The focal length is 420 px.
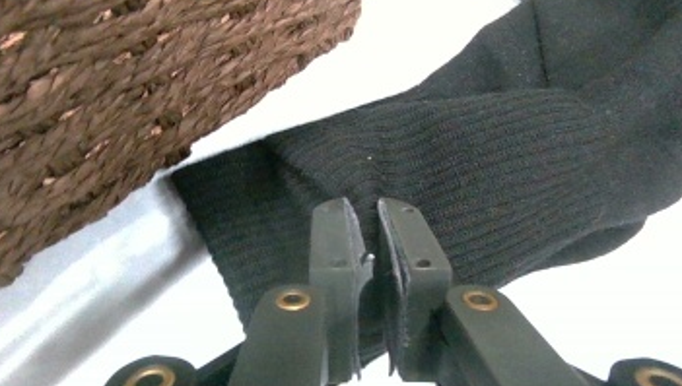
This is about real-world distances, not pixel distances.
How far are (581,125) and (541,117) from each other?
0.014 meters

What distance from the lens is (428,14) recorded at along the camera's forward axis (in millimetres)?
175

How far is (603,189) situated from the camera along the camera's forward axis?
4.99 inches

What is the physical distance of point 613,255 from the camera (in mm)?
145

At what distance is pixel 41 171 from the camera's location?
8.9 centimetres

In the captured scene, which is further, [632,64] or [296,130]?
[632,64]

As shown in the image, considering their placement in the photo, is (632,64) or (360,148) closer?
(360,148)

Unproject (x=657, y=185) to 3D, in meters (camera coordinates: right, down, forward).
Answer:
(0.101, -0.002, 0.138)

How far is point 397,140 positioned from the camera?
119 millimetres

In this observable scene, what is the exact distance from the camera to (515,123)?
12.8cm

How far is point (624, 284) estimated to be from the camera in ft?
0.469

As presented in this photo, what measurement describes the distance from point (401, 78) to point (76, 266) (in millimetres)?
122

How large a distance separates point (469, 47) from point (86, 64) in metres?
0.134

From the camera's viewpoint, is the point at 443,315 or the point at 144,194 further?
the point at 144,194

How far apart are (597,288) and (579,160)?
0.148ft

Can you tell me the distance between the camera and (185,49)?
9.8 centimetres

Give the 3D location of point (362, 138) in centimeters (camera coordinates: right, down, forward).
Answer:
(0.6, -1.5, 11.7)

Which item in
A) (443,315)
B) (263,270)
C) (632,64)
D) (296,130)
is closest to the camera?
(443,315)

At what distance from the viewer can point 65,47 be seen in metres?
0.074

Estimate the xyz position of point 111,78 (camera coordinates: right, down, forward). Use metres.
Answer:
(-0.049, -0.024, 0.088)

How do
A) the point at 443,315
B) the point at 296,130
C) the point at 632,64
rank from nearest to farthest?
the point at 443,315 → the point at 296,130 → the point at 632,64

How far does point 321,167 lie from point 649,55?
0.144 metres

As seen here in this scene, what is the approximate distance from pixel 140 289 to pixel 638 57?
19.4cm
